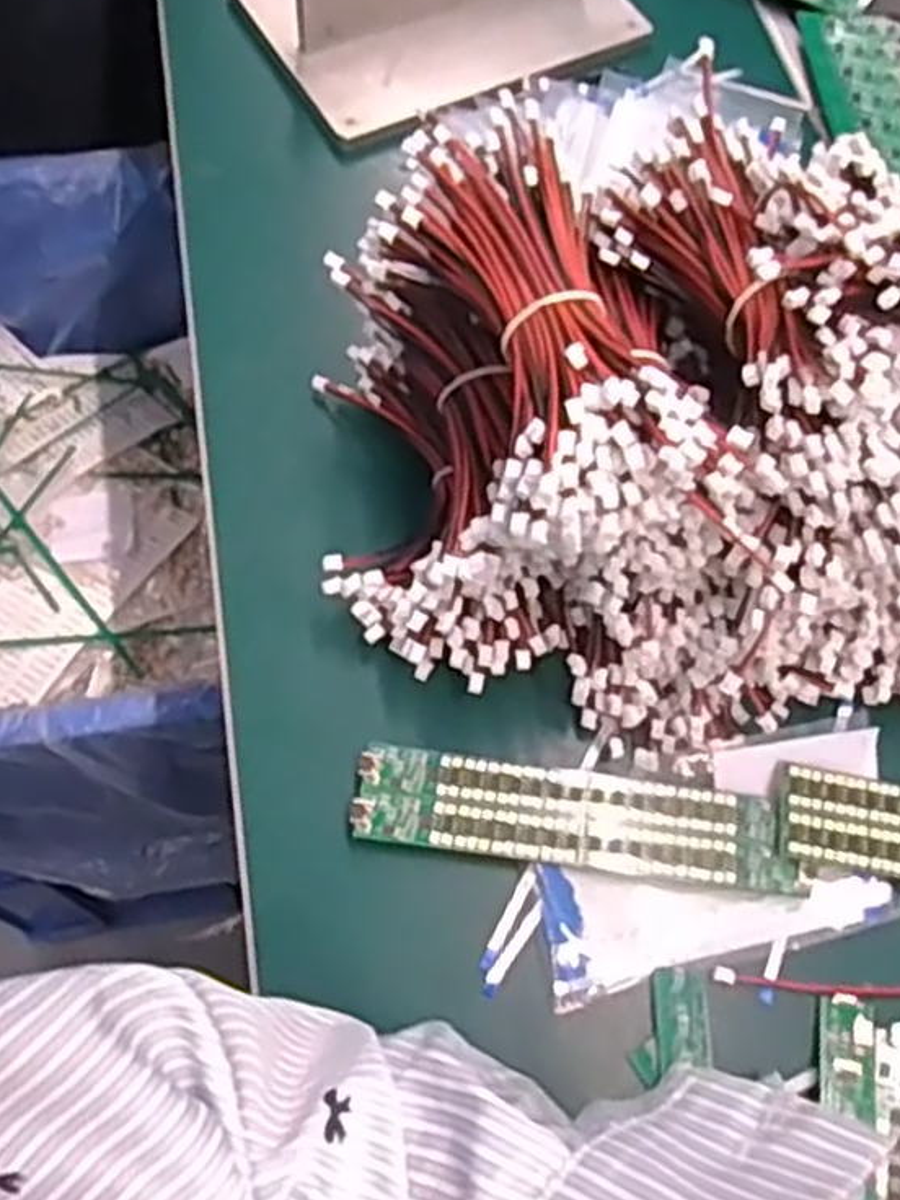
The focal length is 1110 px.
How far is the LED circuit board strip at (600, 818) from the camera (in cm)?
41.7
